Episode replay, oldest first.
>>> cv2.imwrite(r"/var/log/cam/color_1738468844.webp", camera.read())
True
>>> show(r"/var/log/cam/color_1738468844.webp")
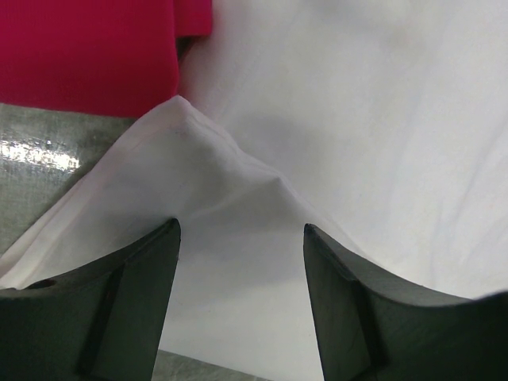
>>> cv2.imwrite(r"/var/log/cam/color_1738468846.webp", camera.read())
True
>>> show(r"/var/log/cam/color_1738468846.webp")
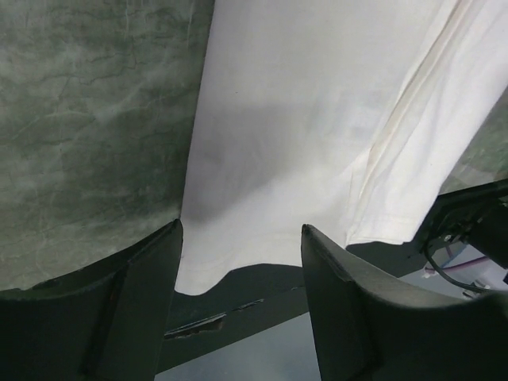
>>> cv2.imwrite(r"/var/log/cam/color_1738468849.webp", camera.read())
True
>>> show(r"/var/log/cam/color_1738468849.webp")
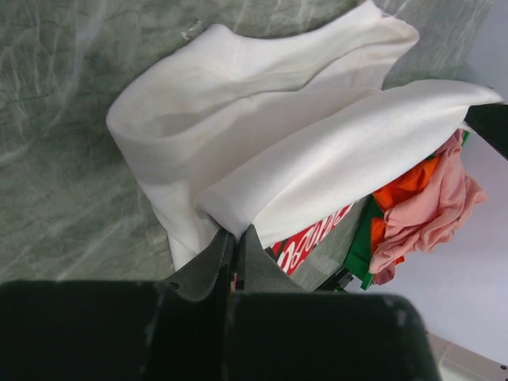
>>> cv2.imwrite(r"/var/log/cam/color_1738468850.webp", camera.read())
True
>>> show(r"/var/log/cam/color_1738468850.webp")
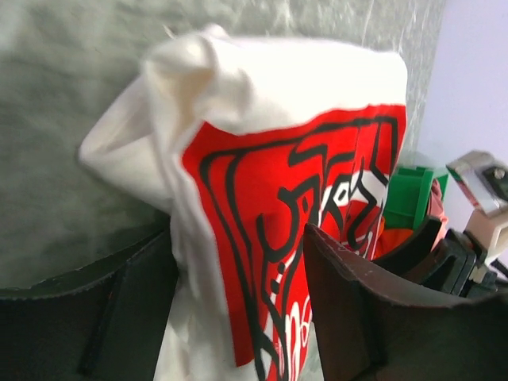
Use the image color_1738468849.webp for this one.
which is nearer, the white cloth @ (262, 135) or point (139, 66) point (139, 66)
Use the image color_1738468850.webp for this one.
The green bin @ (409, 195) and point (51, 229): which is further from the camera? green bin @ (409, 195)
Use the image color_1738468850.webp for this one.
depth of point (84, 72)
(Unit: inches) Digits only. 4.1
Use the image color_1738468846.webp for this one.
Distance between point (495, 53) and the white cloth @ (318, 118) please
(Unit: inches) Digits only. 6.3
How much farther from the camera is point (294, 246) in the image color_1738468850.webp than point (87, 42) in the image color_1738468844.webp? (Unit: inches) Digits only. 3.5
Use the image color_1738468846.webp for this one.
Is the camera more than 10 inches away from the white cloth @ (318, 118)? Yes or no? no
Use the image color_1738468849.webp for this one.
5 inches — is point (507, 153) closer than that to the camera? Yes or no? no
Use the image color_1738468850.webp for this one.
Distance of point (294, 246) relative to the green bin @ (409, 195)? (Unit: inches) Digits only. 12.4
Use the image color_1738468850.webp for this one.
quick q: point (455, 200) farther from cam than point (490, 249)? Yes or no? yes
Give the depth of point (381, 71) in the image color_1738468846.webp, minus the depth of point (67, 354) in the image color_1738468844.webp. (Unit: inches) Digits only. 4.6
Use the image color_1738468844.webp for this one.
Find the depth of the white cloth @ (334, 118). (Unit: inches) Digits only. 6.2
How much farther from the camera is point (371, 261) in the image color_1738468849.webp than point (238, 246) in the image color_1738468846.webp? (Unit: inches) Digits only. 12.9
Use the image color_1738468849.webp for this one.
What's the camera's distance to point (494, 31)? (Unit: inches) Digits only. 21.3
